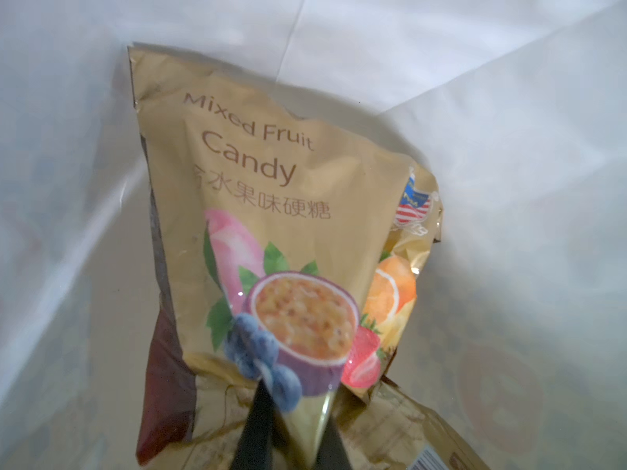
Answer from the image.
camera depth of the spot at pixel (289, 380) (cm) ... 7
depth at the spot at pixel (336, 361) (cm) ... 8
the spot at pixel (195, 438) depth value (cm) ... 9
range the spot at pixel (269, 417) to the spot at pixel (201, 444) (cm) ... 4
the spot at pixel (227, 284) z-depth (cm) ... 9
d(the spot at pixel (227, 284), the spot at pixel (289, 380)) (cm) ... 4
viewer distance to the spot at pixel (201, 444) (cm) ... 9
